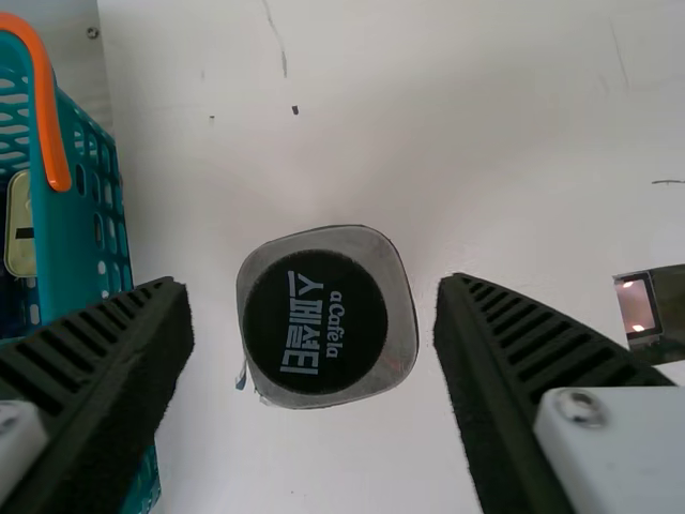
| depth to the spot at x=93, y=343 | 9cm |
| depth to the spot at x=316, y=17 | 29cm |
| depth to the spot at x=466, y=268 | 27cm |
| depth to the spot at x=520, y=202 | 27cm |
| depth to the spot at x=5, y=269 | 38cm |
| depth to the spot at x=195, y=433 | 26cm |
